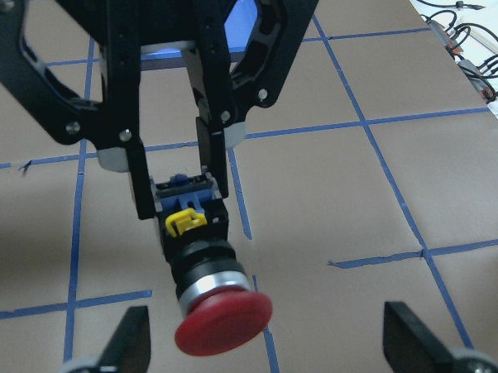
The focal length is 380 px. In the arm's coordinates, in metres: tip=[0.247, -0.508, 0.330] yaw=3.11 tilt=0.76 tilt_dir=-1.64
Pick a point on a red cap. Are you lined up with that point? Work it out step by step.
Red cap: pixel (222, 331)
Spot straight below the gripper: (263, 317)
Error right in the image ≈ -0.018 m
Error up in the image ≈ -0.005 m
Image right, in the arm's axes = (cos(yaw), sin(yaw)) = (cos(3.11), sin(3.11)) = (-1.000, 0.032)
Image up, in the arm's axes = (-sin(yaw), cos(yaw)) = (-0.032, -1.000)
Move = error right * image right + error up * image up = -0.018 * (-1.000, 0.032) + (-0.005) * (-0.032, -1.000) = (0.018, 0.004) m
New position = tip + move = (0.247, -0.508) + (0.018, 0.004) = (0.265, -0.504) m
Length of the move = sqrt(0.018^2 + 0.004^2) = 0.018 m
Lined up (within 0.02 m)? 0.018 < 0.02, so yes
